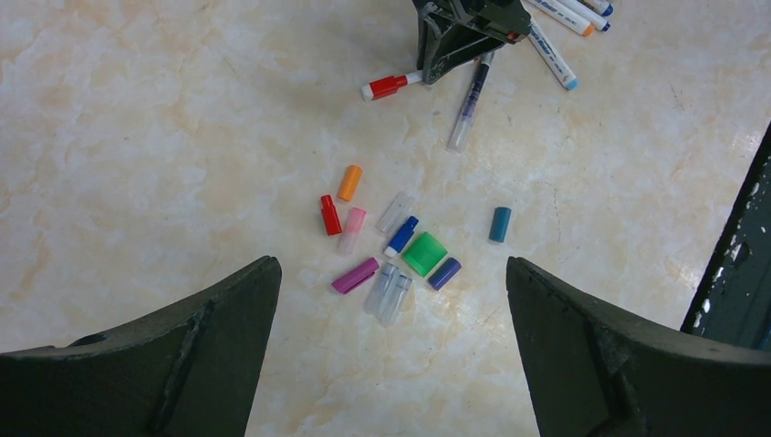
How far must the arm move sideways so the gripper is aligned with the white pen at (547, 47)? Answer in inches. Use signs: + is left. -5.8
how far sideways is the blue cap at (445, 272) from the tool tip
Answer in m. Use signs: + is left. -0.046
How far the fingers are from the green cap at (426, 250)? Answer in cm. 18.4
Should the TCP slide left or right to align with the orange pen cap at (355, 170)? left
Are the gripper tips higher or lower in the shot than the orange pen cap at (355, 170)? lower
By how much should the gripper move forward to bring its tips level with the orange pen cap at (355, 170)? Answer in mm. 168
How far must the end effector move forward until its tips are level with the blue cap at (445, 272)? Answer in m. 0.099
